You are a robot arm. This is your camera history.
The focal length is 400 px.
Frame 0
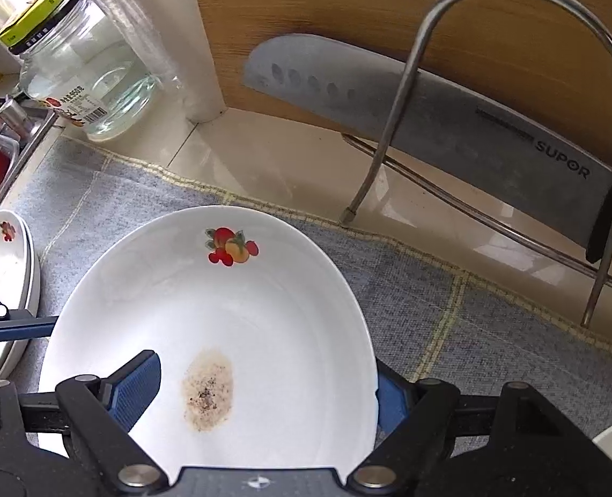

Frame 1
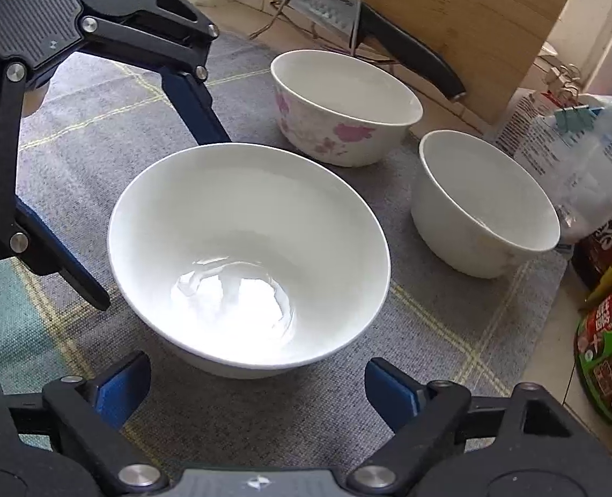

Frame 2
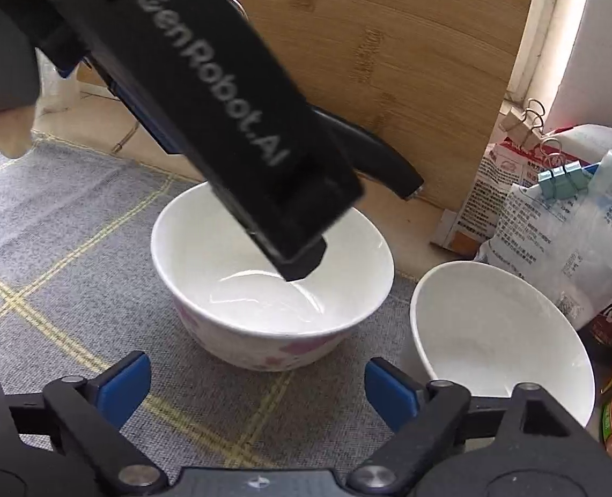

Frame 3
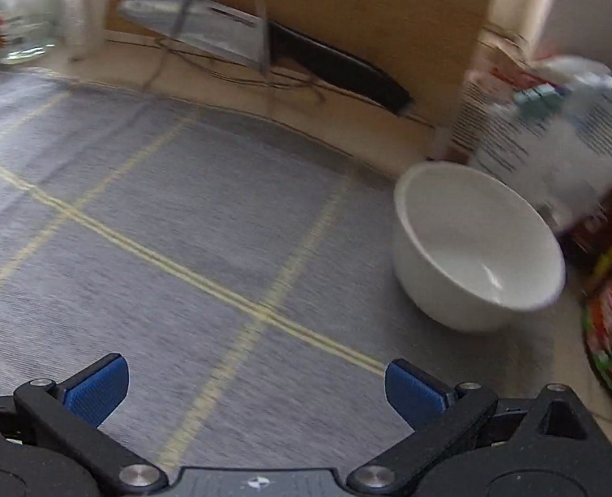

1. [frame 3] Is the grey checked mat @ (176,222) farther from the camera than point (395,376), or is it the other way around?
the grey checked mat @ (176,222)
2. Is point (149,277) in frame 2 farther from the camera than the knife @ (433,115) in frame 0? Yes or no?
yes
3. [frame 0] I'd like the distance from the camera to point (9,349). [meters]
0.226 m
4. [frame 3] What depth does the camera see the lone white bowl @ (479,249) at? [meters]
0.254 m
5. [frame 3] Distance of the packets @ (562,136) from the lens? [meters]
0.242 m
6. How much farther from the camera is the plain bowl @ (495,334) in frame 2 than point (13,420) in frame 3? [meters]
0.142 m
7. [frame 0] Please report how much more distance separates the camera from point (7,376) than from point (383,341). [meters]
0.044 m
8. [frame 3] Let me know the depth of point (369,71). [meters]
0.271 m
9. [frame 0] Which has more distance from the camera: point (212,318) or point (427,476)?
point (212,318)
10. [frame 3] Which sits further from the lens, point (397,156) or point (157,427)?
point (397,156)
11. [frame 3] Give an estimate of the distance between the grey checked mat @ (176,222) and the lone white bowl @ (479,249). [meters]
0.200 m
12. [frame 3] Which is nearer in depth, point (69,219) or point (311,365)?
point (311,365)
